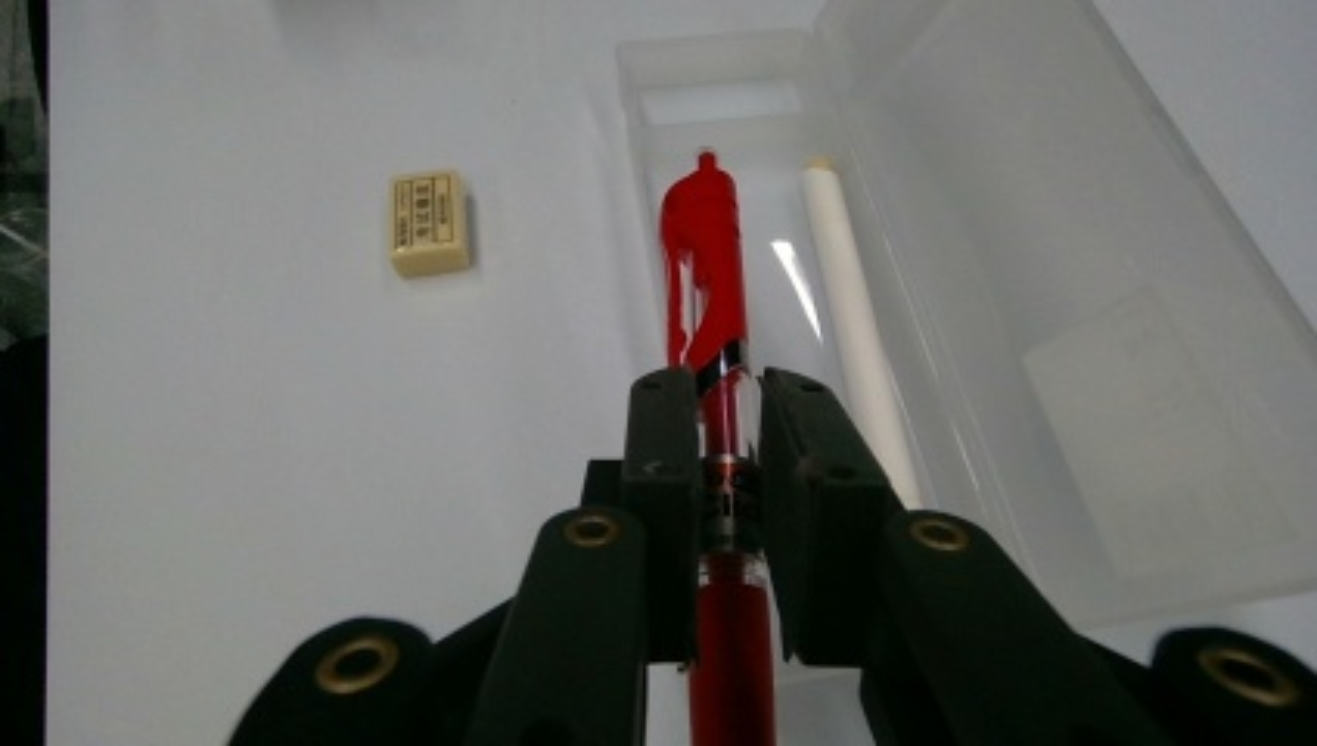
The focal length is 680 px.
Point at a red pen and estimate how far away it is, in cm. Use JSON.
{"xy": [703, 265], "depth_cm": 10.7}
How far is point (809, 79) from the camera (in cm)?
25.6
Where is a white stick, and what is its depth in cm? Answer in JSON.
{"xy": [846, 312], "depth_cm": 20.0}
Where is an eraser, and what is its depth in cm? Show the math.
Pixel: (427, 222)
Edges: (430, 172), (430, 275)
Span in the image = 275 - 172 = 103 px
Actual span: about 3.4 cm
Distance from the camera = focal length * actual span / span in the image = 680 * 3.4 / 103 = 22.4 cm
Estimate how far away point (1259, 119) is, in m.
0.255
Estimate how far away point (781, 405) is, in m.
0.087
